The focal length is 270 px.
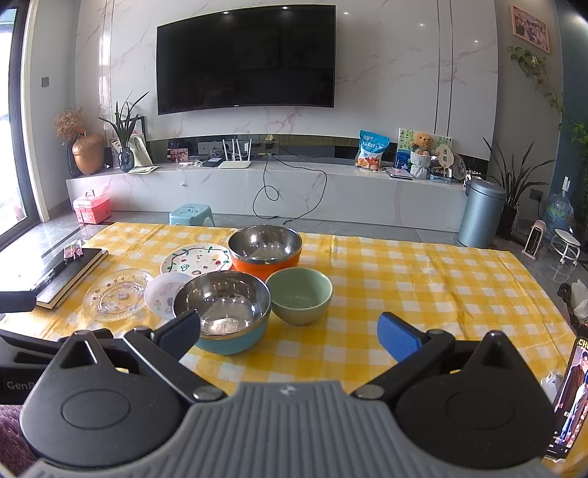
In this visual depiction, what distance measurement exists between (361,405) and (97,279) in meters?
0.578

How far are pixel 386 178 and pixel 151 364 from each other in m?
1.624

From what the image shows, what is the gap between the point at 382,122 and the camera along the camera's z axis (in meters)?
1.562

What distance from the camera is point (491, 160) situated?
1521 mm

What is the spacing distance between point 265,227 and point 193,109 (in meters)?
1.516

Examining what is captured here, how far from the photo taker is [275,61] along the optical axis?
138.5cm

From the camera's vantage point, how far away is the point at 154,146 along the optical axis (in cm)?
187.2

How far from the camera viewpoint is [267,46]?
4.387 feet

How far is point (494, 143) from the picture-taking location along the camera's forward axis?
1.454 meters

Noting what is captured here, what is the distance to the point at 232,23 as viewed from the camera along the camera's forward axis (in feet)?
4.169

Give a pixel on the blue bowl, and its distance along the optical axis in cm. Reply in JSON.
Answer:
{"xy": [232, 336], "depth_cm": 28.9}

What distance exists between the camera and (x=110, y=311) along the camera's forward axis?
387mm

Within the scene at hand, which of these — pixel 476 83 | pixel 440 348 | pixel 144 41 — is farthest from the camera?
pixel 144 41

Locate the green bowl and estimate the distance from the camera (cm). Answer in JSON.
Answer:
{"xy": [300, 300], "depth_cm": 42.0}

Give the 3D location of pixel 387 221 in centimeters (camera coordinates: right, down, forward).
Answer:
(60.5, -15.9, 162.6)

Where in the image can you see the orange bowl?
[265, 254]

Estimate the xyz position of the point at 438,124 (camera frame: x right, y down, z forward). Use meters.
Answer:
(0.981, -0.813, 1.496)

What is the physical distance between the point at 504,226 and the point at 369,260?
1.621 meters

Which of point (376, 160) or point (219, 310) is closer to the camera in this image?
point (219, 310)

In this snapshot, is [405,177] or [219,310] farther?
[405,177]
